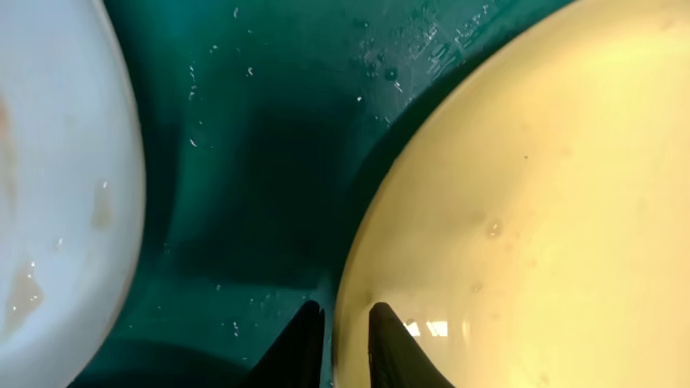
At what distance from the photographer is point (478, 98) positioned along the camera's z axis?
93 mm

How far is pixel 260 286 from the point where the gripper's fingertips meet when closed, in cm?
2.9

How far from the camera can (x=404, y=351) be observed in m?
0.066

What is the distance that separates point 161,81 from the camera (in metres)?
0.093

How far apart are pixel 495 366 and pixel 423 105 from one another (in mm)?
85

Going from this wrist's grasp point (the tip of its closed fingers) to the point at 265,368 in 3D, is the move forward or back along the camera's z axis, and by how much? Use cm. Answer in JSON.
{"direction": "back", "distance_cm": 3.5}

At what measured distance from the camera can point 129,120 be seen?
0.092 m

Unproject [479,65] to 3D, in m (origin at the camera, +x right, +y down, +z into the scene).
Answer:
(0.035, -0.034, 0.092)

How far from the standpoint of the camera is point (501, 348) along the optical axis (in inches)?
4.32

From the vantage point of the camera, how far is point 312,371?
7.6 centimetres

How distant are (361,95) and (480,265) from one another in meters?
0.060

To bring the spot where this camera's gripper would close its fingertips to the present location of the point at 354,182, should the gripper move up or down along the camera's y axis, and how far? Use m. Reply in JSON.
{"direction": "up", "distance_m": 0.037}

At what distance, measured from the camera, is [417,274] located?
0.337 feet

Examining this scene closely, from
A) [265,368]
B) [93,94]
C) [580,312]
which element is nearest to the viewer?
[265,368]

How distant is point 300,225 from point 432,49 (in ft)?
0.201

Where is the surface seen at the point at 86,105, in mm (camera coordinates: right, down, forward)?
(-66, -23, 88)

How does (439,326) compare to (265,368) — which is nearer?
(265,368)

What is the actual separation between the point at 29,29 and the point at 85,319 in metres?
0.079

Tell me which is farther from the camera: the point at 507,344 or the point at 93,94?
the point at 507,344

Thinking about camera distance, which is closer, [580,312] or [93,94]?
[93,94]

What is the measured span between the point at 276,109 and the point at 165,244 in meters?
0.052

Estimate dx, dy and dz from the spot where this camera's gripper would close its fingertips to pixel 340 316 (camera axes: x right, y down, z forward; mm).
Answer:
(-1, 4, 12)

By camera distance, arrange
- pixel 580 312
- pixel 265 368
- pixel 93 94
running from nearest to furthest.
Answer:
pixel 265 368, pixel 93 94, pixel 580 312

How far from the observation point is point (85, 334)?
105 mm

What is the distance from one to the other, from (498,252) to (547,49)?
5.7 centimetres

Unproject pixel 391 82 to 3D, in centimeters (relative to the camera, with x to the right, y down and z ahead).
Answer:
(1.2, -3.1, 9.5)

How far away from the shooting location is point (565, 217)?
0.333 ft
